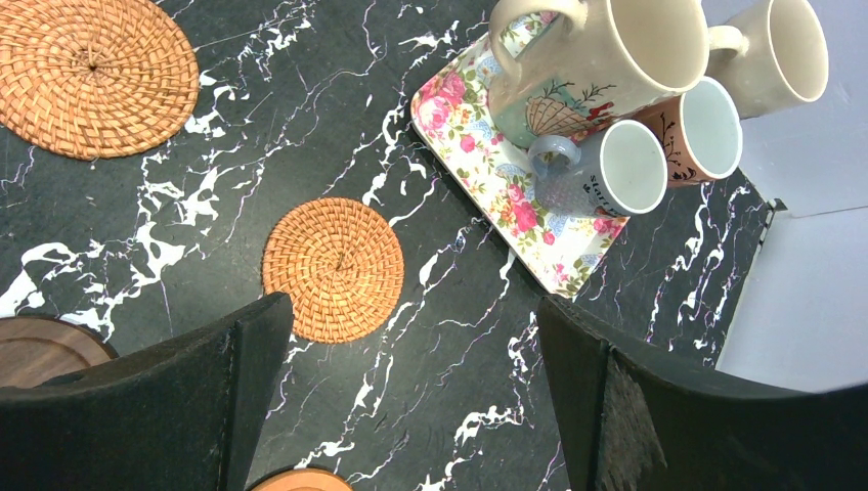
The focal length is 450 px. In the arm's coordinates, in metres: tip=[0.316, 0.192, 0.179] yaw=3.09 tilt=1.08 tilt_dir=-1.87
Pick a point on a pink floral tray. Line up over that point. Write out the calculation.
Pink floral tray: at (559, 244)
Where the gripper would land: (315, 310)
Gap right in the picture ≈ 0.211 m
Gap up in the picture ≈ 0.059 m
Picture right, in the arm's axes = (cos(yaw), sin(yaw)) = (cos(3.09), sin(3.09)) = (-0.999, 0.052)
Picture up, in the arm's axes = (-sin(yaw), cos(yaw)) = (-0.052, -0.999)
Move = gap right · picture right + gap up · picture up = 0.211 · (-0.999, 0.052) + 0.059 · (-0.052, -0.999) = (-0.214, -0.048) m
Target = tip + move = (0.316, 0.192) + (-0.214, -0.048) = (0.102, 0.144) m
Length of the move = √((-0.214)² + (-0.048)²) = 0.219 m
Lined up before moving (within 0.02 m)? 0.219 ≥ 0.02, so no
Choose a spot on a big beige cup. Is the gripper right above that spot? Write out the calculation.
Big beige cup: at (770, 67)
Where the gripper would land: (315, 310)
Gap right in the picture ≈ 0.302 m
Gap up in the picture ≈ 0.181 m
Picture right, in the arm's axes = (cos(yaw), sin(yaw)) = (cos(3.09), sin(3.09)) = (-0.999, 0.052)
Picture up, in the arm's axes = (-sin(yaw), cos(yaw)) = (-0.052, -0.999)
Move = gap right · picture right + gap up · picture up = 0.302 · (-0.999, 0.052) + 0.181 · (-0.052, -0.999) = (-0.311, -0.165) m
Target = tip + move = (0.316, 0.192) + (-0.311, -0.165) = (0.005, 0.027) m
Length of the move = √((-0.311)² + (-0.165)²) = 0.352 m
Lined up (within 0.02 m)? 0.352 ≥ 0.02, so no
